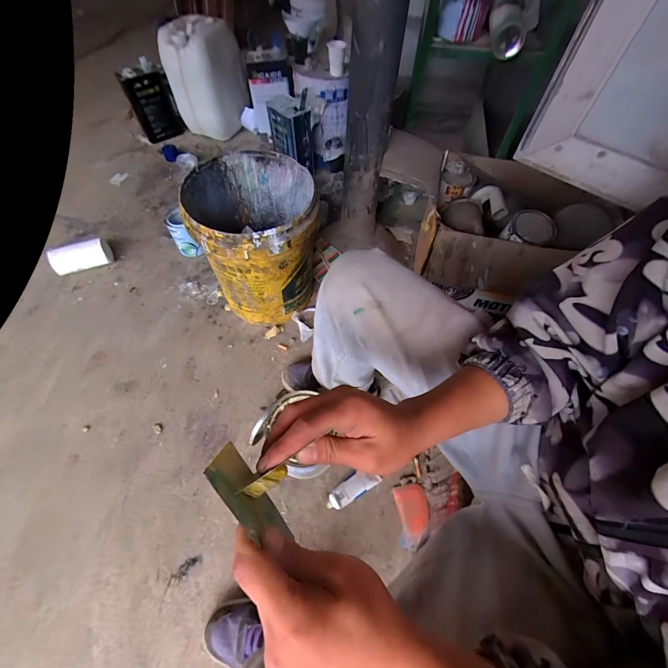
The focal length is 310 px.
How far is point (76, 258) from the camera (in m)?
1.01
